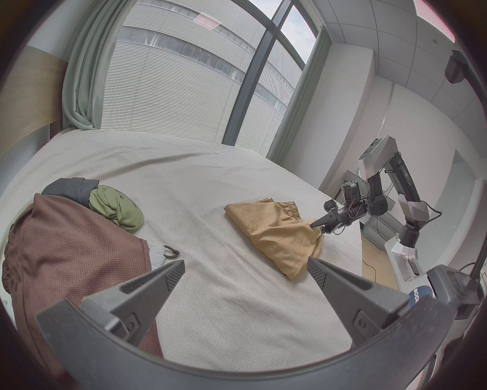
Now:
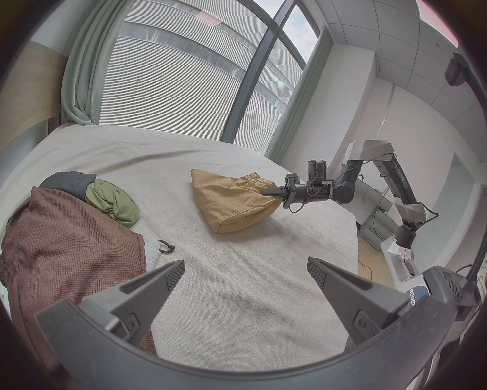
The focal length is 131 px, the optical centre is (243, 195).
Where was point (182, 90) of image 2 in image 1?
[183, 93]
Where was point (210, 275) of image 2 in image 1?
[215, 280]
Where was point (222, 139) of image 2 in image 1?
[223, 142]
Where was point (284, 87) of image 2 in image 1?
[284, 89]
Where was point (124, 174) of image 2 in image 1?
[127, 179]
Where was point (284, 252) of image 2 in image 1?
hidden
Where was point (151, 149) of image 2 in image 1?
[153, 153]
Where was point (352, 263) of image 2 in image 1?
[356, 264]
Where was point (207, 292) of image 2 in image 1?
[213, 296]
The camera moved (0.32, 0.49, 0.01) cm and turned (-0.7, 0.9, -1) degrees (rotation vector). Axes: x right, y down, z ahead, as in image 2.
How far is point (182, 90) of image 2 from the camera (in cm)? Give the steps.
In image 1: (183, 93)
Lens distortion: too large to triangulate
Estimated depth: about 89.5 cm
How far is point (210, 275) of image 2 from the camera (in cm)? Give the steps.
In image 1: (215, 280)
Lens distortion: too large to triangulate
Estimated depth: about 19.6 cm
